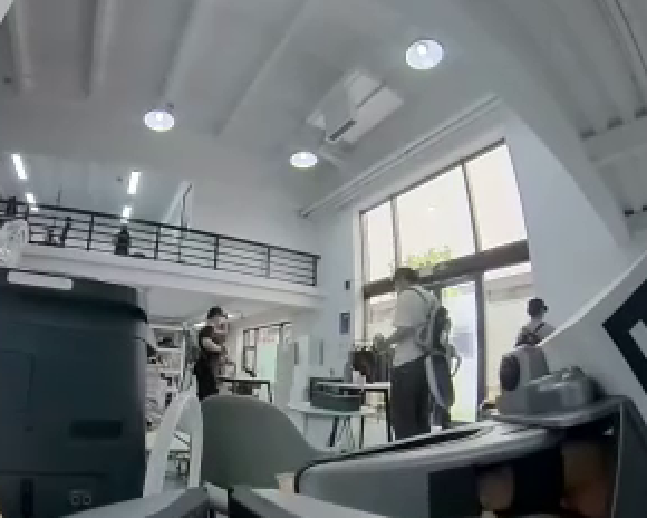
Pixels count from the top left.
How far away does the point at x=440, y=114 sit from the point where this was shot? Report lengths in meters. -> 5.29 meters or so.
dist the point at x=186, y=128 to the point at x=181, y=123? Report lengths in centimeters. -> Around 14 centimeters, point to point.
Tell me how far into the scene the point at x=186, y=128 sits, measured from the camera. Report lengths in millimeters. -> Around 5854 millimeters.
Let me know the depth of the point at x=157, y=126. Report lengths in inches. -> Around 196 inches.
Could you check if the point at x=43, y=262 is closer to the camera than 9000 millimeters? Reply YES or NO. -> YES.
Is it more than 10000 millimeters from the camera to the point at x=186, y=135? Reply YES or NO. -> NO.
